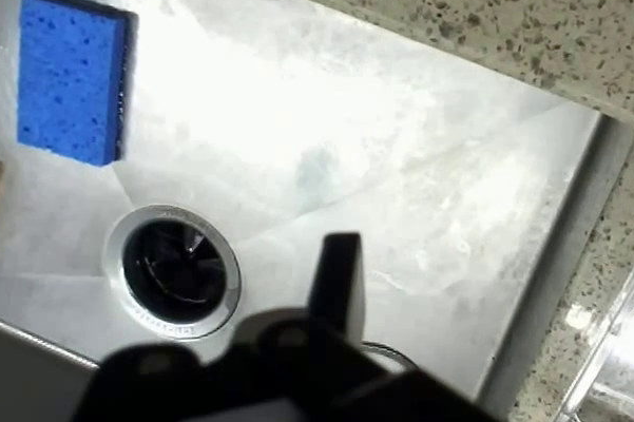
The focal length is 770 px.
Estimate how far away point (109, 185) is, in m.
0.598
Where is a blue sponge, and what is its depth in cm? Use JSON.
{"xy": [73, 35], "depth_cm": 55.1}
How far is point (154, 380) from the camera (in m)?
0.103
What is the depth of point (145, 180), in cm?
59.0
